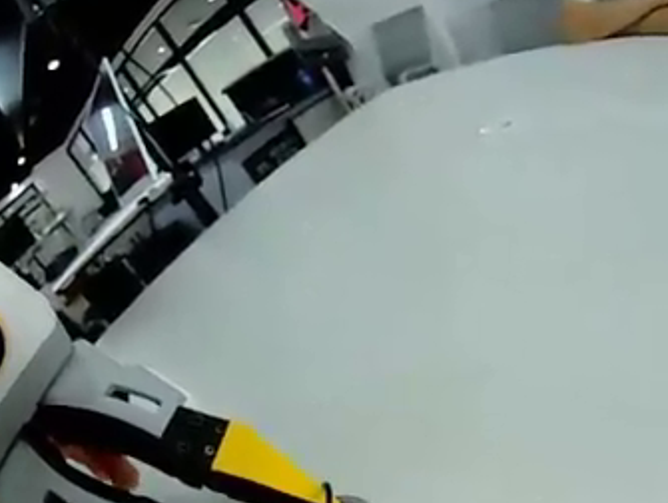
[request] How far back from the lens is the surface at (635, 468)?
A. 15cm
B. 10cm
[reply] B.
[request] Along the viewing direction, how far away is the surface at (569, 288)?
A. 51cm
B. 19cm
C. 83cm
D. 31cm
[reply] B.
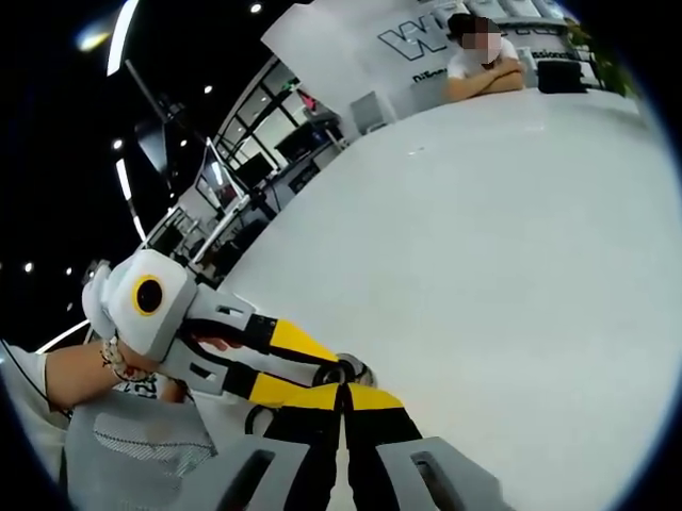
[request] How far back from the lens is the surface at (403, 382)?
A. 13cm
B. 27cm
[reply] A.
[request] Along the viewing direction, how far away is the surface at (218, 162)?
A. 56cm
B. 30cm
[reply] A.
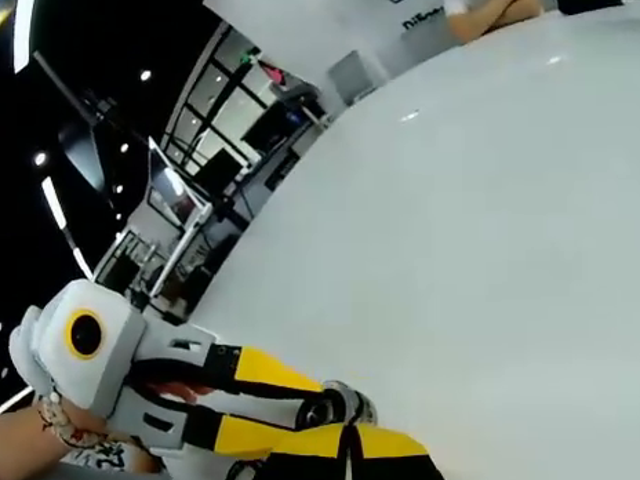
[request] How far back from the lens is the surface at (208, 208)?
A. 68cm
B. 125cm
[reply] A.
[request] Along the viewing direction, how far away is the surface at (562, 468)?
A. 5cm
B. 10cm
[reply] A.
